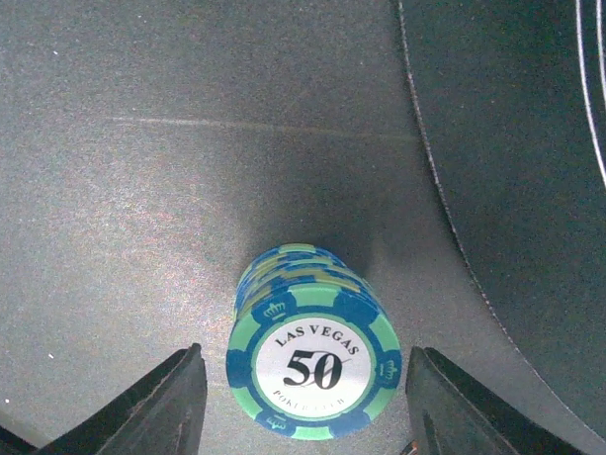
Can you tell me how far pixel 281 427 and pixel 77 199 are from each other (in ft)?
0.293

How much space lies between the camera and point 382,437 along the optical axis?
0.468 feet

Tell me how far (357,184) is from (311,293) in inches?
1.82

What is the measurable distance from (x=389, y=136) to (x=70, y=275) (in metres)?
0.110

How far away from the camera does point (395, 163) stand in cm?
11.6

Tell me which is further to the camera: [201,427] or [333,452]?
[333,452]

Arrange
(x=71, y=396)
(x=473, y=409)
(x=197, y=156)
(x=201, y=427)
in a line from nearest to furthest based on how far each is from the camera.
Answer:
(x=473, y=409)
(x=201, y=427)
(x=197, y=156)
(x=71, y=396)

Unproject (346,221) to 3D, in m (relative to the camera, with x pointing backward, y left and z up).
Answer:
(-0.120, -0.013, 0.002)

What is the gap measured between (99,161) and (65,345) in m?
0.066

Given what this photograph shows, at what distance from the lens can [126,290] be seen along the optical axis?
0.125 m

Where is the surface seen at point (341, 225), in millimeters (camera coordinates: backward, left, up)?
(-120, -12, 1)

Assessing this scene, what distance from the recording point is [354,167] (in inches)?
4.55

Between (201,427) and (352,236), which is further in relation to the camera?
(352,236)

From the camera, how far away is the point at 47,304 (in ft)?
0.414

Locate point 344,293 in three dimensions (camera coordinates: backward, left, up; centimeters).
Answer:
(-8.3, -0.9, -1.4)

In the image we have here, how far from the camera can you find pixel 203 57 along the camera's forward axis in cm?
10.7

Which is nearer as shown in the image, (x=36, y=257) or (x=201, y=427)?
(x=201, y=427)

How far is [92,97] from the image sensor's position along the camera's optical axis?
109 millimetres

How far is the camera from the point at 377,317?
8.4cm

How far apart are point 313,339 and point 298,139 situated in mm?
58

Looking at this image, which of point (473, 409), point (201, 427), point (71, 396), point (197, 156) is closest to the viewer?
point (473, 409)

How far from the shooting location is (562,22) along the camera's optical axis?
0.104 metres

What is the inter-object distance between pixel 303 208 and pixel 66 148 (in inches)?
2.86
